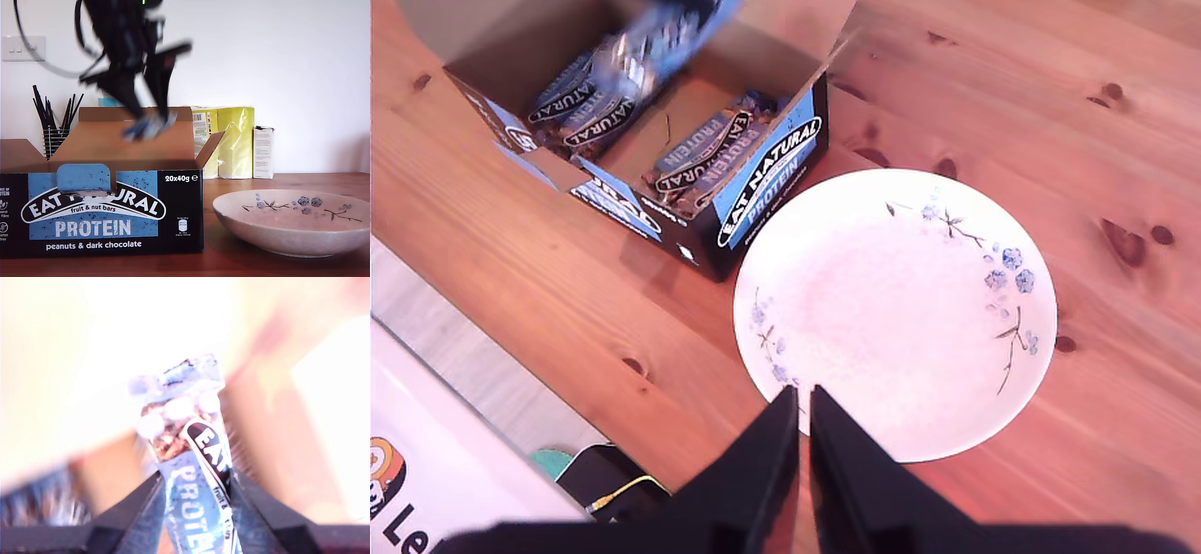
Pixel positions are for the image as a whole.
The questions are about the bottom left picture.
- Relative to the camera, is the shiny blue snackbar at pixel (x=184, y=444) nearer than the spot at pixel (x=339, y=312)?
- yes
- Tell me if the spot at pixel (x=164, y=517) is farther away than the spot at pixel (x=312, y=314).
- no
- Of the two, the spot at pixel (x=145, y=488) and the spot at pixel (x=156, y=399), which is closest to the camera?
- The spot at pixel (x=145, y=488), it seems.
